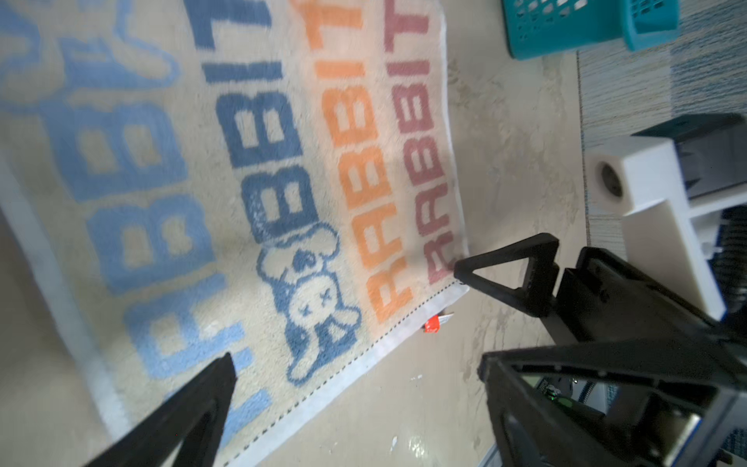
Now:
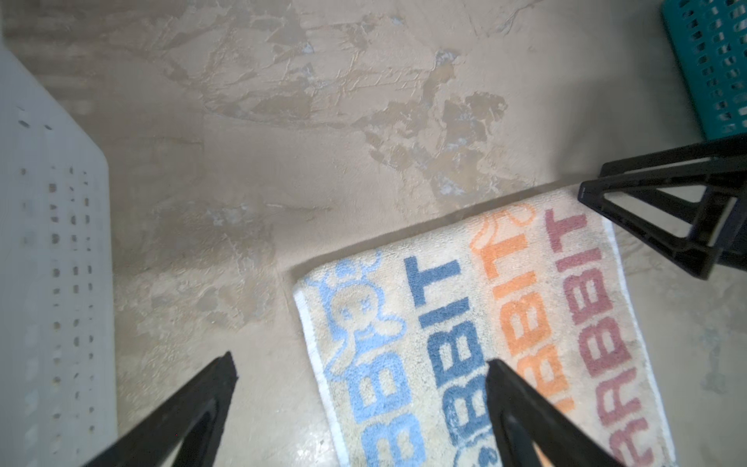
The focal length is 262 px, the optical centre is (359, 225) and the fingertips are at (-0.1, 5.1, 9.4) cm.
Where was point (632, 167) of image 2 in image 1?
out of view
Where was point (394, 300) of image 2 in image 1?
[155, 18]
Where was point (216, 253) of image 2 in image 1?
out of view
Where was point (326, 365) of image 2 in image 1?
out of view
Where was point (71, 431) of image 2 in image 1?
out of view
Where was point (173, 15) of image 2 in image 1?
out of view
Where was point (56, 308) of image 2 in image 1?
out of view
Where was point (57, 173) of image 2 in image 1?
out of view
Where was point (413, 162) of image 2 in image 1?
out of view
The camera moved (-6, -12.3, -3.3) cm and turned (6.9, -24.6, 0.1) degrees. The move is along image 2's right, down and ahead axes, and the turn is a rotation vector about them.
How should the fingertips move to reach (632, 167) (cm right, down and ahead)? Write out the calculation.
Match in image 1: out of view, so can't triangulate
Depth by eye: about 20.9 cm
Right of the camera: about 21.9 cm
Down from the camera: about -4.4 cm
Offset = (right, down, depth) - fingertips = (21.9, -4.4, 20.9) - (-0.1, 5.1, 9.4) = (22.0, -9.5, 11.5) cm
Would closing now pinch that exact spot? no
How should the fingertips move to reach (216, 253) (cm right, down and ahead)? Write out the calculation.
Match in image 1: out of view, so can't triangulate
Depth by eye: about 17.4 cm
Right of the camera: about -9.4 cm
Down from the camera: about 1.7 cm
Offset = (right, down, depth) - fingertips = (-9.4, 1.7, 17.4) - (-0.1, 5.1, 9.4) = (-9.3, -3.4, 8.0) cm
Would closing now pinch that exact spot? no
